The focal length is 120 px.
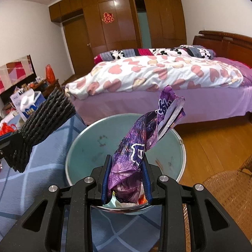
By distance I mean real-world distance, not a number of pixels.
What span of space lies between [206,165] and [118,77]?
2.909 ft

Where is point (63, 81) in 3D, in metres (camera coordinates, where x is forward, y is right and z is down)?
(2.994, -1.818, -1.314)

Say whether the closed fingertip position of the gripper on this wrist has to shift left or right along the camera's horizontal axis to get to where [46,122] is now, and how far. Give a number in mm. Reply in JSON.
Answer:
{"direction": "left", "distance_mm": 96}

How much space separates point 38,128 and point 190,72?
836mm

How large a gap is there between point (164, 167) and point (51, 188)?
0.891 ft

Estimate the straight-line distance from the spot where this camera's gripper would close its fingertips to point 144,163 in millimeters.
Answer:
36

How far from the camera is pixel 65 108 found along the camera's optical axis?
13.1 cm

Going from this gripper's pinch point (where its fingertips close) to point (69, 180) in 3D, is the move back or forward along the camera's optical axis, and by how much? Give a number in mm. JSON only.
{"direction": "forward", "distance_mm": 37}

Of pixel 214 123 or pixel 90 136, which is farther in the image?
pixel 214 123

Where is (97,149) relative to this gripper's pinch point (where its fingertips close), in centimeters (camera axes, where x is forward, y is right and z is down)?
(17.6, -7.5, 2.3)

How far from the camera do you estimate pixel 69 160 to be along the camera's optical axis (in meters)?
0.204

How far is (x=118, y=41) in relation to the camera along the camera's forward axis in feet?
8.408

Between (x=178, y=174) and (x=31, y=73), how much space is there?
7.805ft

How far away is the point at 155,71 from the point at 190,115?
43.2 cm

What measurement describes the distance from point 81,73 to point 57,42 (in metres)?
1.419

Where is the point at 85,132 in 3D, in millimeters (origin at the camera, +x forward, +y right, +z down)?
(264, -93, 15)

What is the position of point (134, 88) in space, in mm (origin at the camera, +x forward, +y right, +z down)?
(709, 52, -230)

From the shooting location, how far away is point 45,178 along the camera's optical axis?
0.160 metres

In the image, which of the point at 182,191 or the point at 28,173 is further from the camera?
the point at 28,173

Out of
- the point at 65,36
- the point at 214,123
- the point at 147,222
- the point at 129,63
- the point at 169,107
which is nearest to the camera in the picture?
the point at 169,107

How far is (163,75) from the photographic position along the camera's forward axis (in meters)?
0.669

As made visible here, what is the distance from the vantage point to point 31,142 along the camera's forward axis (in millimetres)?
113

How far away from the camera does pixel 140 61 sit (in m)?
0.881

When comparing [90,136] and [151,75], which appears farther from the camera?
[151,75]

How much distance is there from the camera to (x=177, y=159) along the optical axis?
0.642 feet

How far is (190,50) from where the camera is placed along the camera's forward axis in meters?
1.274

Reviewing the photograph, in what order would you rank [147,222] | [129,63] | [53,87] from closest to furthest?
[147,222] < [129,63] < [53,87]
